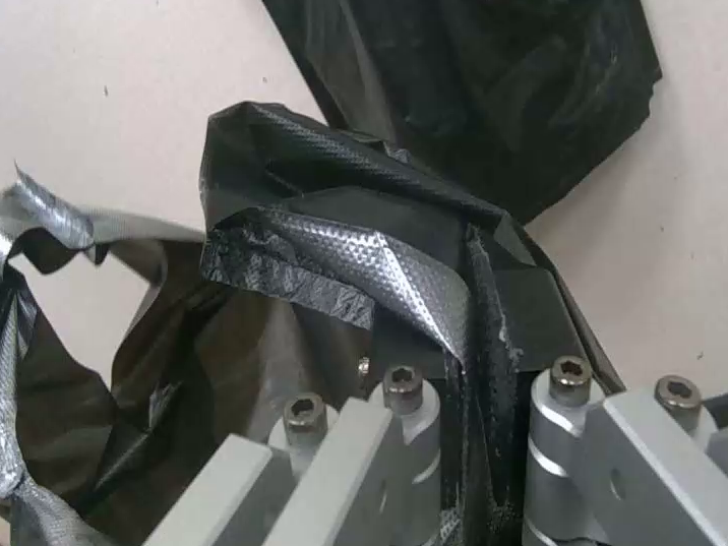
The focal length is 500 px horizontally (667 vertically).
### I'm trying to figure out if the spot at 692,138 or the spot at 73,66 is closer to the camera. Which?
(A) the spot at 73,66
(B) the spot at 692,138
B

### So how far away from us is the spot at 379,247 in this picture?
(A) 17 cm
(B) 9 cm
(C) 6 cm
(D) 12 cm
D

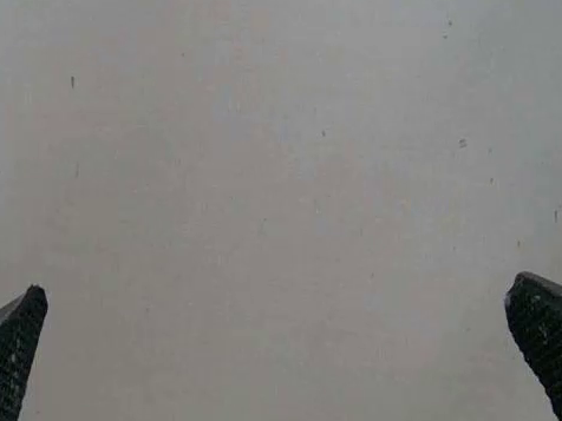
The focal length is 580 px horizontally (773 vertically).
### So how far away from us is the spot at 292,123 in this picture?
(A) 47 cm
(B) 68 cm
A

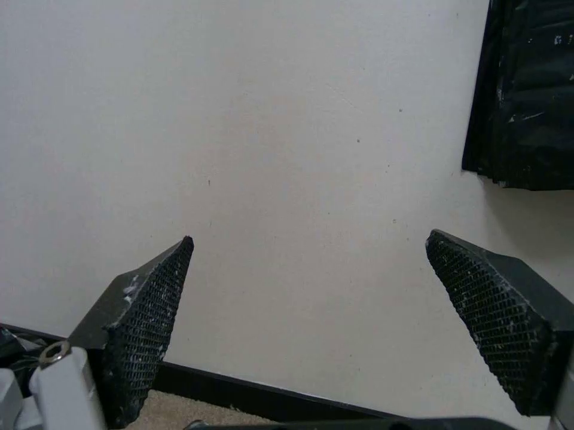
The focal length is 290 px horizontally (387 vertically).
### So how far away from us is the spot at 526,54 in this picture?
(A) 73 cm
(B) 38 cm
B

